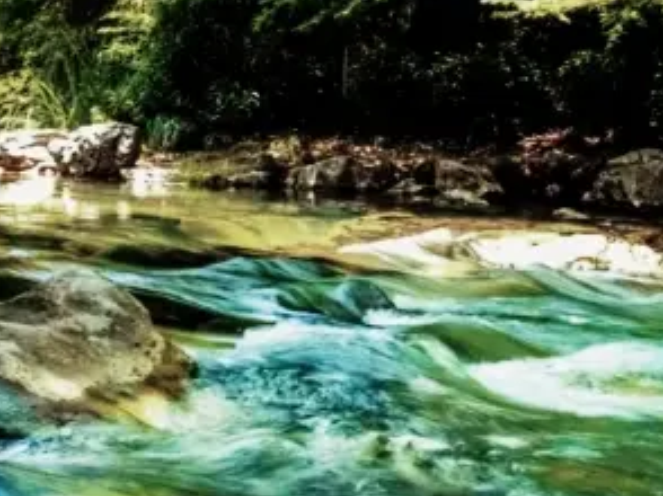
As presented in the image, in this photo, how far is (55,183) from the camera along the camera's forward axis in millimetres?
14817

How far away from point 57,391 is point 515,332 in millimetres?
3003

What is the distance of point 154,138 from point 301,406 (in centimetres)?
1484

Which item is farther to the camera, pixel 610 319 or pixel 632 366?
pixel 610 319

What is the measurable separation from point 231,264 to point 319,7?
958cm

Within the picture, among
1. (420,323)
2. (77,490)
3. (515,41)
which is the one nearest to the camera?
(77,490)

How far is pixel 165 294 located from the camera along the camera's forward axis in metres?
6.85

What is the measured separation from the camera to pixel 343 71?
17619 mm

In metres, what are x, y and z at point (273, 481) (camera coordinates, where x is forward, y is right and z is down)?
(3.99, -0.20, 0.80)

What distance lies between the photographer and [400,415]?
4863 mm

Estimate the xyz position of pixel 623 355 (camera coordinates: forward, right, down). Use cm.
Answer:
(626, 156, 57)

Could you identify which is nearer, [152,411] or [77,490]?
[77,490]

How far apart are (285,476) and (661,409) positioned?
2037mm

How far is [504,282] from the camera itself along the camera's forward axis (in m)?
8.16

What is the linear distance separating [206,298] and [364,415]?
2.37 meters

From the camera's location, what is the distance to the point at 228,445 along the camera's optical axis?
4384 millimetres

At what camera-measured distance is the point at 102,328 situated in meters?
4.95

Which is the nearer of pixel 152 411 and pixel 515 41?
pixel 152 411

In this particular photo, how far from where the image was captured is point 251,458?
4.23m

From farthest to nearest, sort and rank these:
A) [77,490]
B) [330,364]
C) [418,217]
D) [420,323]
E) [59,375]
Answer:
[418,217]
[420,323]
[330,364]
[59,375]
[77,490]

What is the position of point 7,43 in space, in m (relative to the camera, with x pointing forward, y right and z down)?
(24.09, -6.75, -4.25)

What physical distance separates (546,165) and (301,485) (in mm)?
11263

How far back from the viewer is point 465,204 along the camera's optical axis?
13265mm
